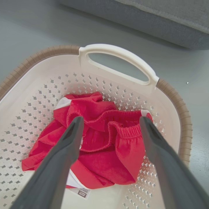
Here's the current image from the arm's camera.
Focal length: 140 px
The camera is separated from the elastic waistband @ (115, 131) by 0.24m.
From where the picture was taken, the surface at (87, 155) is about 0.26m away.
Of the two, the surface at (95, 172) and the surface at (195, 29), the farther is the surface at (195, 29).
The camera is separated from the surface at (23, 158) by 0.27m.
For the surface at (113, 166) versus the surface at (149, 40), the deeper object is the surface at (149, 40).
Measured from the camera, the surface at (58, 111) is 0.28m away.
